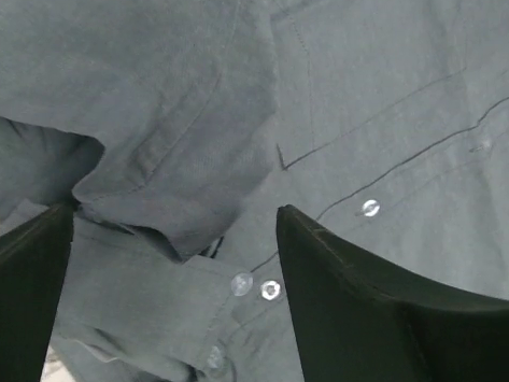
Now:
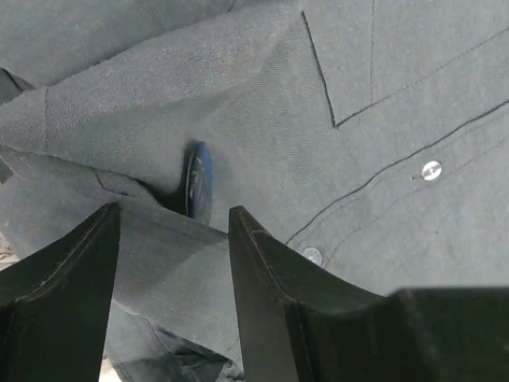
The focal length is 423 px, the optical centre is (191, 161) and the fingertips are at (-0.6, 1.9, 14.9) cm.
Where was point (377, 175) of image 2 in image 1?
[325, 212]
